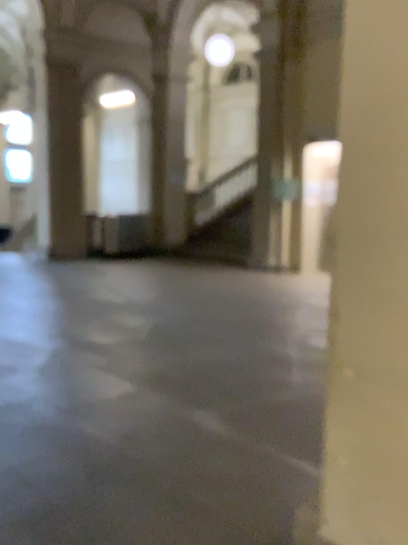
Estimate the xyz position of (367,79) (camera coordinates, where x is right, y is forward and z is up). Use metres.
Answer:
(0.57, 2.29, 0.67)

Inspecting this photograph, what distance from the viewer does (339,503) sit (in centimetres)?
250

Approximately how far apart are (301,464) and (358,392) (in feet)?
5.05

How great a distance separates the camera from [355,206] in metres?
2.36

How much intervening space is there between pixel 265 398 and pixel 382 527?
2539 mm

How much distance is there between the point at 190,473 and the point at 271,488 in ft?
1.51

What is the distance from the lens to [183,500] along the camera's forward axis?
330cm

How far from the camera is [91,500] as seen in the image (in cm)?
327

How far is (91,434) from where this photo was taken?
4.14 metres

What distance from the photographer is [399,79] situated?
7.18ft

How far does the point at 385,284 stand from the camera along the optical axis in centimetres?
228

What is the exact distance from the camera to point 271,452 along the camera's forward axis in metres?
3.94

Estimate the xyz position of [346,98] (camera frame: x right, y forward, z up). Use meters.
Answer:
(0.51, 2.38, 0.63)

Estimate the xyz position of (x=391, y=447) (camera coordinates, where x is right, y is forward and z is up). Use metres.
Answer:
(0.66, 2.30, -0.62)

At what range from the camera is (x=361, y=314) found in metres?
2.37
